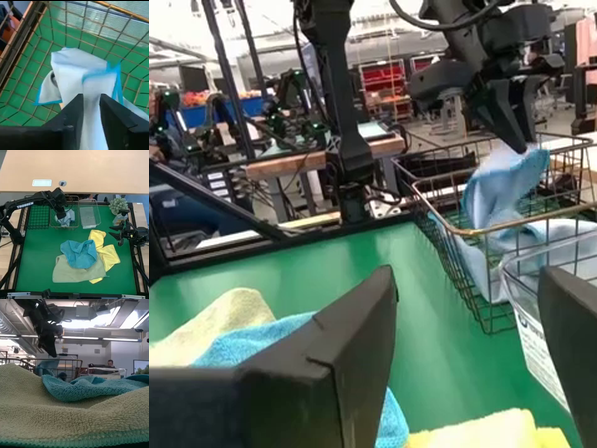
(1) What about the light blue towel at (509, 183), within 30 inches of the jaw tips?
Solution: yes
